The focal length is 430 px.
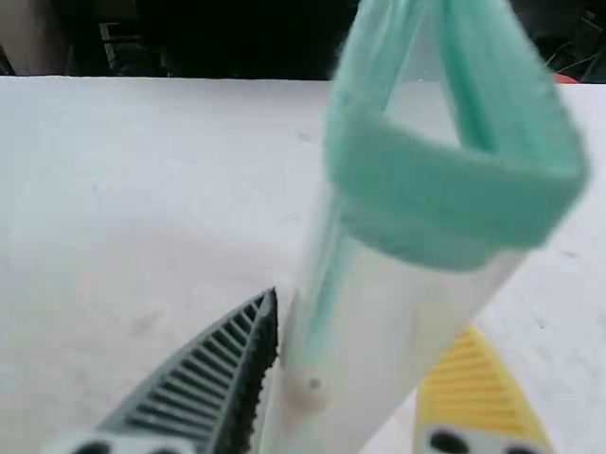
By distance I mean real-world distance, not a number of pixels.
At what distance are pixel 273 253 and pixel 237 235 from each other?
3.1 centimetres

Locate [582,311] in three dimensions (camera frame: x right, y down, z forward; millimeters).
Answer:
(186, 59, 284)

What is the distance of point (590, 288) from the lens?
0.978 ft

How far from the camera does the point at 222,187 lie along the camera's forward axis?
34.6cm

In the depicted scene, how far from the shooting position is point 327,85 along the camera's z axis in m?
0.462

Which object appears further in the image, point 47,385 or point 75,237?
point 75,237

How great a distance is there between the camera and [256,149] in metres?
0.381

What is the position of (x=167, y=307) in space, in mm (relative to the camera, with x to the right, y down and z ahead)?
(-84, 54, 268)

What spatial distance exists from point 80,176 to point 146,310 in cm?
14.6

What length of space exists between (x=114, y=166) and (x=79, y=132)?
61 millimetres

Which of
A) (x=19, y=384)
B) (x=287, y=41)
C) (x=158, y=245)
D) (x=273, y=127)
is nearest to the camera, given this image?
(x=19, y=384)

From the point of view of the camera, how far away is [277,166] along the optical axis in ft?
1.203

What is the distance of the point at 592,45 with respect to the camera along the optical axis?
183.4 centimetres

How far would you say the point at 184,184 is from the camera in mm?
345

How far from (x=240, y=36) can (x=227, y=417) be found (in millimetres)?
543

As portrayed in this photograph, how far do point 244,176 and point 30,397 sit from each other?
0.683ft

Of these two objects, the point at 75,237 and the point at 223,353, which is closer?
the point at 223,353

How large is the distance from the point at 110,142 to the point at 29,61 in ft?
3.091

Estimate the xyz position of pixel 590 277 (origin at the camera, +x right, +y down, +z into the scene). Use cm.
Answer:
(20.5, 3.9, 30.4)

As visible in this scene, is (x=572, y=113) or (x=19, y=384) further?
(x=572, y=113)

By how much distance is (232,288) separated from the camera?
11.03 inches

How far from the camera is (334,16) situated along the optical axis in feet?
1.718

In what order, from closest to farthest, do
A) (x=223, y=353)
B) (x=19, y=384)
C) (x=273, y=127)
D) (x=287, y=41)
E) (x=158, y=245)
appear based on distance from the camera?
(x=223, y=353) → (x=19, y=384) → (x=158, y=245) → (x=273, y=127) → (x=287, y=41)
